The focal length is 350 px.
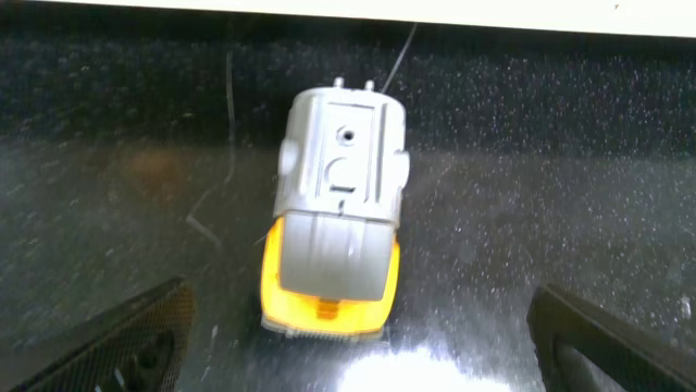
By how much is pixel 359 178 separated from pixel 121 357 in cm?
8.6

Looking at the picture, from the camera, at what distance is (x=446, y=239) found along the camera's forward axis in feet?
0.651

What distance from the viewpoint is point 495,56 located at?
0.228 meters

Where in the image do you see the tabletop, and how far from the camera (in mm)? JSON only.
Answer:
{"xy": [566, 196], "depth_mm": 210}

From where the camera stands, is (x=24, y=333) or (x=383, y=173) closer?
(x=383, y=173)

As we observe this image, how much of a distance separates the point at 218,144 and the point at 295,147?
8.7 cm

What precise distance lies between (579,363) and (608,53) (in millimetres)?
243

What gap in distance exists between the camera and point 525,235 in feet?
0.664

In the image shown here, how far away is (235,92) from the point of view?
20.8 cm

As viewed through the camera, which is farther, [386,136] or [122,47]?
[122,47]

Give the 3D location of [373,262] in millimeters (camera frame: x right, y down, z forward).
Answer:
(12, 23, 125)

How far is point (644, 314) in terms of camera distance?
0.648ft

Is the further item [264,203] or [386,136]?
[264,203]

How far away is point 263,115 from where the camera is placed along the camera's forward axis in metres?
0.206

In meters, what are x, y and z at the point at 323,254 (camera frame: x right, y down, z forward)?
(-0.006, 0.020, 0.124)

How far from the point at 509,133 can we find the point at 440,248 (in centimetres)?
8.6

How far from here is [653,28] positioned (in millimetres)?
133

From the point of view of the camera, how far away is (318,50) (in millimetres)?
219

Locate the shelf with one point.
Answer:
(491, 11)
